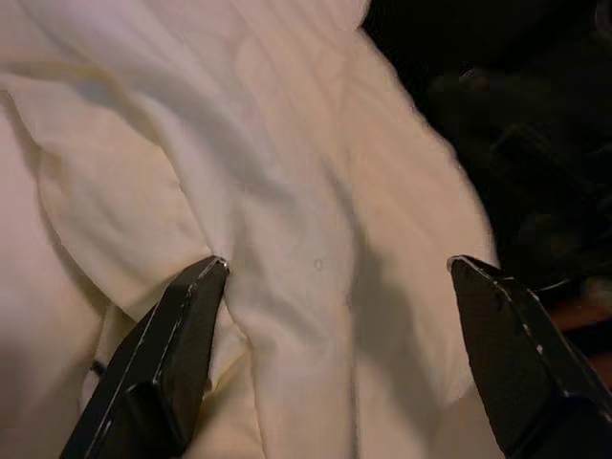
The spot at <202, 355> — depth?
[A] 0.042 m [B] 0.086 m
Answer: [B] 0.086 m
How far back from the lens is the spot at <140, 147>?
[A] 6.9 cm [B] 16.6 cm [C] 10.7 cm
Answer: [C] 10.7 cm
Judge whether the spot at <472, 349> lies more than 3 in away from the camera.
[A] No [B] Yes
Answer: [B] Yes
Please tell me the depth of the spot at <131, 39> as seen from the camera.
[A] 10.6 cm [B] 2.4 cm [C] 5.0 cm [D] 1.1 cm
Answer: [A] 10.6 cm
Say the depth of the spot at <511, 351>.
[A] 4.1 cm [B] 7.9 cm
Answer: [B] 7.9 cm
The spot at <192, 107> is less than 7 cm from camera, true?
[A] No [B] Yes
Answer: [A] No
